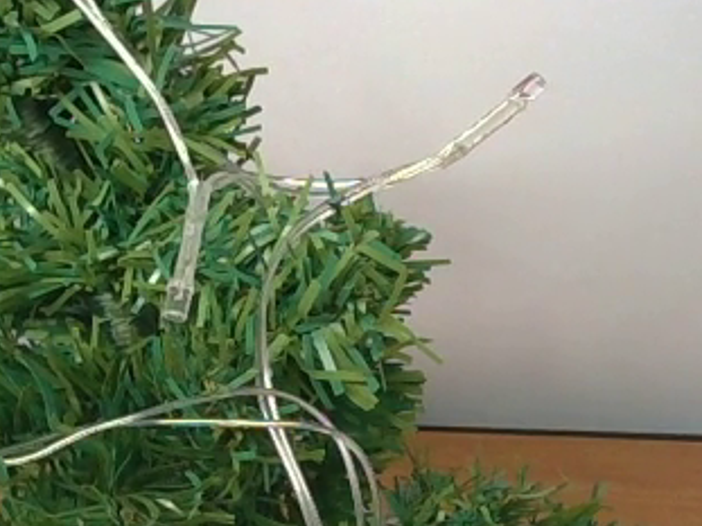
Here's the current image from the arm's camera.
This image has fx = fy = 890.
1. How far from the camera would you say the spot at (538, 409) is?
Maybe 26.0 in.
2. What's the camera depth reading for the spot at (59, 348)?
Roughly 8.4 in from the viewpoint.
3. How far is the spot at (538, 409) located from the spot at (59, 348)?
19.7 in or so.
4. Which has the larger depth value, the spot at (312, 382) or the spot at (560, 321)?
That would be the spot at (560, 321).
5. Verify: the spot at (303, 470) has smaller depth from the camera than the spot at (639, 409). Answer yes or no.
yes
6. the depth at the spot at (536, 32)?
That's 21.2 in.
